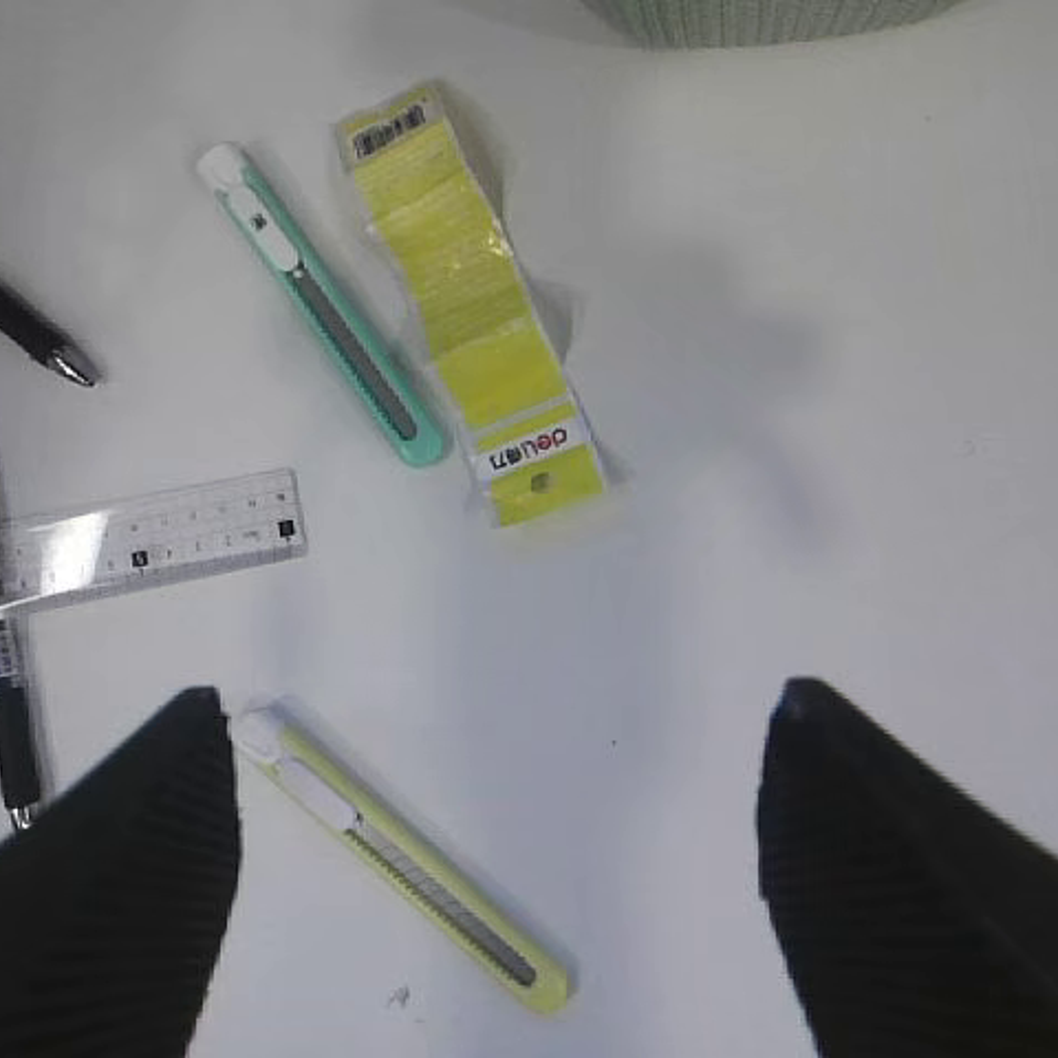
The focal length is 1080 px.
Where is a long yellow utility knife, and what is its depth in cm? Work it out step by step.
Pixel: (267, 737)
Edge pixels: (242, 714), (564, 1002)
Size in the image = √((564 − 242)² + (1002 − 714)²) = 432 px
True size ≈ 13.0 cm
Distance = focal length × true size / size in the image = 1080 × 13.0 / 432 = 32.5 cm
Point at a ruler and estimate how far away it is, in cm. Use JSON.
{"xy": [203, 530], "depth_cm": 36.0}
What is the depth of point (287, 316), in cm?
36.2
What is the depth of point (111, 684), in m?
0.36
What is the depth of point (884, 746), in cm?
10.0
